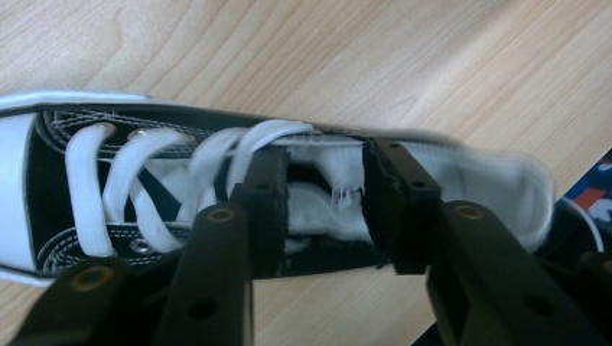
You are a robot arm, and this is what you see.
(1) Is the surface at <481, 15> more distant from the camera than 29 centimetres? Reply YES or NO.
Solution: NO.
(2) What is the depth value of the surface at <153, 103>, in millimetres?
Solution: Around 158 millimetres.
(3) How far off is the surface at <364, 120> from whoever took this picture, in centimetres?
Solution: Around 18.3 centimetres.
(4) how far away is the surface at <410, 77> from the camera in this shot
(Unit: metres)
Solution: Around 0.186 metres.
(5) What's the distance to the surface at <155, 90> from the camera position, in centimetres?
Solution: Around 16.0 centimetres.
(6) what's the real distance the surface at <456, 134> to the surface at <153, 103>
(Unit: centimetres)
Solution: Around 17.6 centimetres.
